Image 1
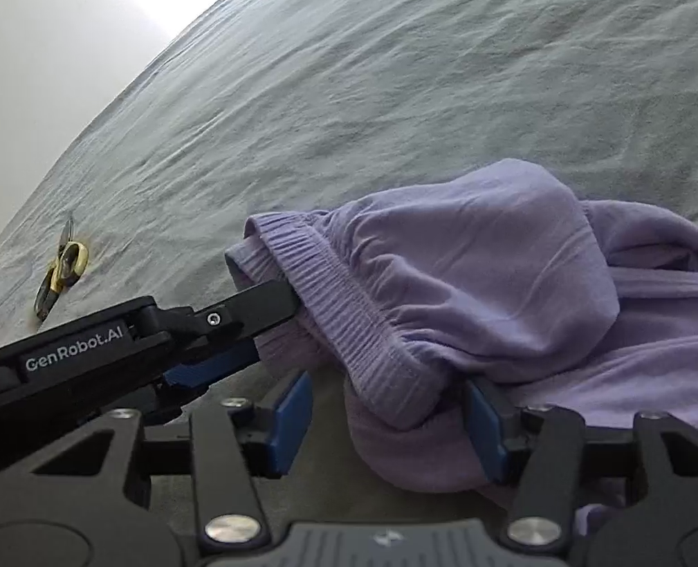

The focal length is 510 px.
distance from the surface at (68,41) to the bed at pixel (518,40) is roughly 151cm
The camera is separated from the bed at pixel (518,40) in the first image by 30cm.
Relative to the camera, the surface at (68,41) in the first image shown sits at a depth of 129cm.
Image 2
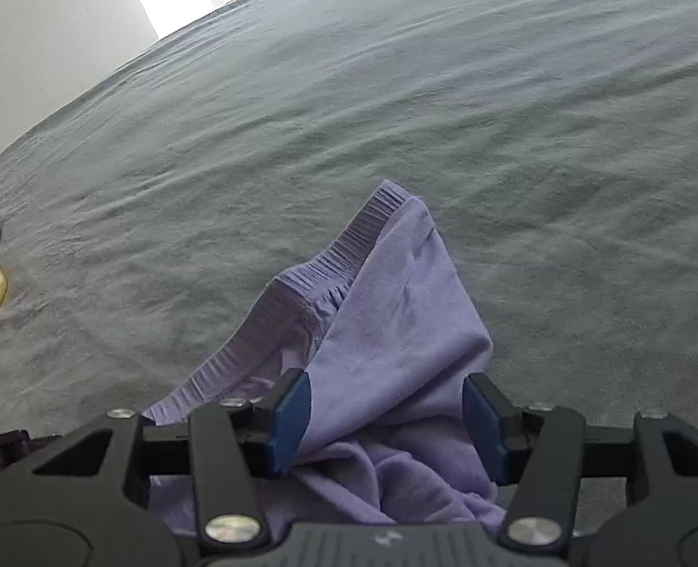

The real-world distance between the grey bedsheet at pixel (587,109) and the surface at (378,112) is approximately 17cm.
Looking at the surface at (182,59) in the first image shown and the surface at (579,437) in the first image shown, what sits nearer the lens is the surface at (579,437) in the first image shown.
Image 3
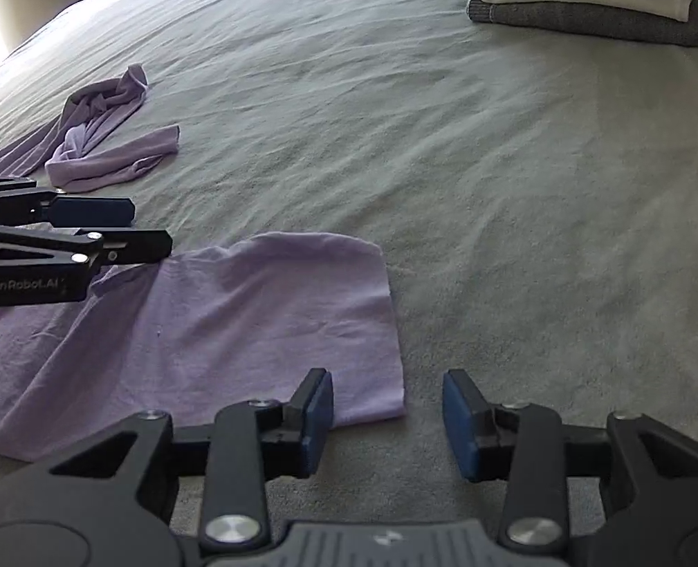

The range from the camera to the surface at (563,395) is 15cm.
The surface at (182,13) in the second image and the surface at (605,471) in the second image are 182cm apart.
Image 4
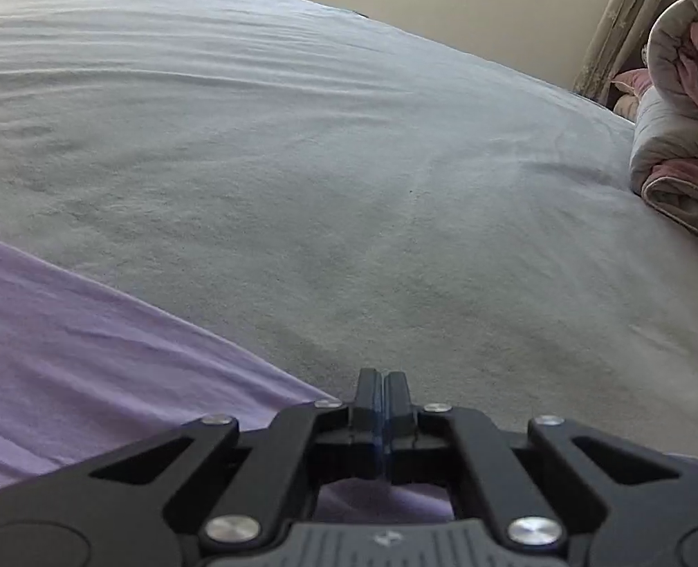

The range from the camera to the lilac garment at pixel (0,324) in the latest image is 15cm.
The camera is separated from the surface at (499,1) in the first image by 34cm.
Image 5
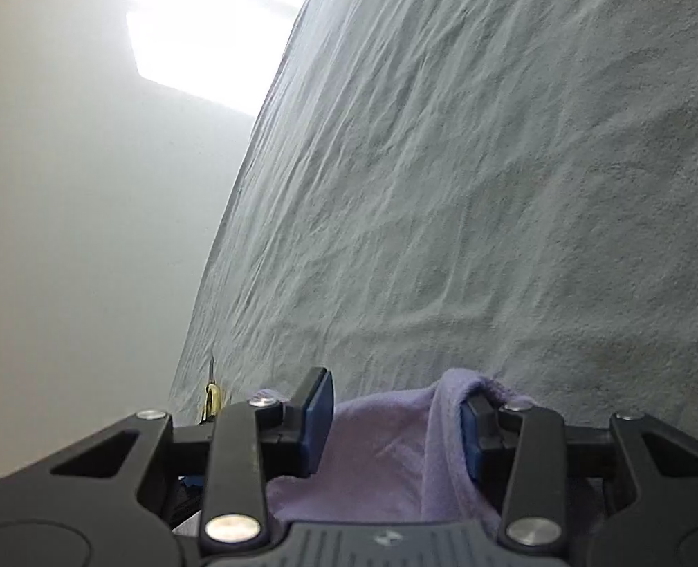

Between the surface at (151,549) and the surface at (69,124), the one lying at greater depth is the surface at (69,124).
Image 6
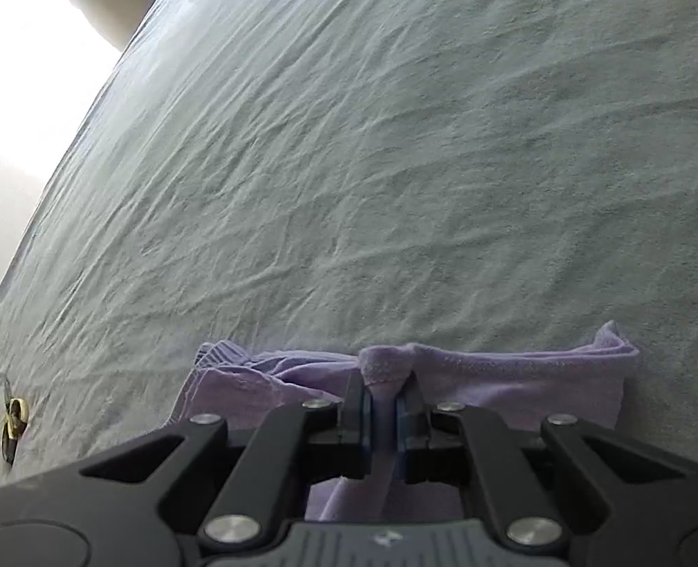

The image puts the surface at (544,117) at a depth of 27cm.
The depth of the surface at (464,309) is 25cm.
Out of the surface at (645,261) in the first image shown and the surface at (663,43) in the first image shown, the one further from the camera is the surface at (663,43) in the first image shown.
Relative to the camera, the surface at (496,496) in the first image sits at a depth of 14cm.
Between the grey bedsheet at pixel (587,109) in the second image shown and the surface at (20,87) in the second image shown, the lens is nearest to the grey bedsheet at pixel (587,109) in the second image shown.
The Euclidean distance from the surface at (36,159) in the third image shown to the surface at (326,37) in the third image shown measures 31cm.
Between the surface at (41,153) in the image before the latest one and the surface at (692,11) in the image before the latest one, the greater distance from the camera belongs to the surface at (41,153) in the image before the latest one.
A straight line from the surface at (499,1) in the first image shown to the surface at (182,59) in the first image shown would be 64cm long.
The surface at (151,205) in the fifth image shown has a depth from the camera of 161cm.
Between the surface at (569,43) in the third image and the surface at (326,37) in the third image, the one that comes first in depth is the surface at (569,43) in the third image.
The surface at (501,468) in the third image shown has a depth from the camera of 9cm.
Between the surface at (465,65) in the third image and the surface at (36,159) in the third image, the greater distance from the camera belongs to the surface at (36,159) in the third image.
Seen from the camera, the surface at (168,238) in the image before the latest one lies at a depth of 163cm.
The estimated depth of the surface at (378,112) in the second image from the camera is 41cm.
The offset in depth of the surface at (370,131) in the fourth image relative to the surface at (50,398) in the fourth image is 26cm.
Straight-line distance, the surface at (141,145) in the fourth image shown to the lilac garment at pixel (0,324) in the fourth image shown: 16cm.
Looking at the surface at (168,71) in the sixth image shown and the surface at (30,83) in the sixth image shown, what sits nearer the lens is the surface at (168,71) in the sixth image shown.
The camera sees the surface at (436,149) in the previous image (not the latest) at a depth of 26cm.
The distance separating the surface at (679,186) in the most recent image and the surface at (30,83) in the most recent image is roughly 211cm.
